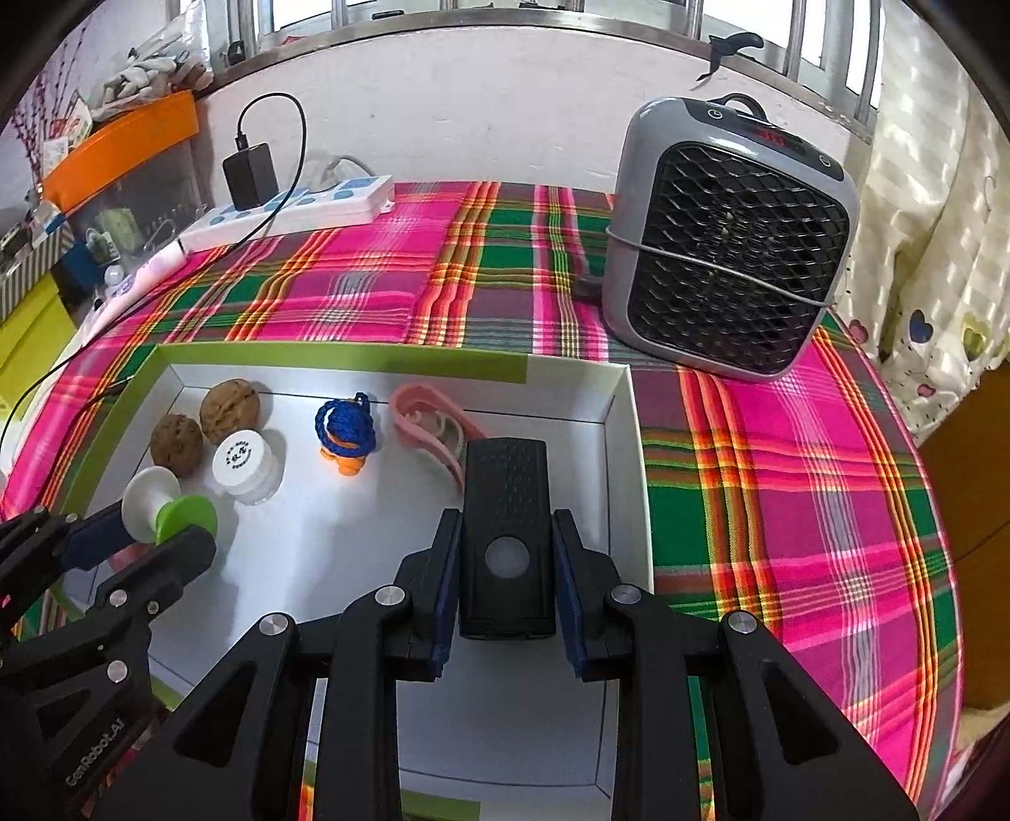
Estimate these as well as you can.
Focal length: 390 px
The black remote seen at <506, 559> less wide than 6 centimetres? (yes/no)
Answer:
yes
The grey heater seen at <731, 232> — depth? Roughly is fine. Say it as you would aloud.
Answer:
twelve centimetres
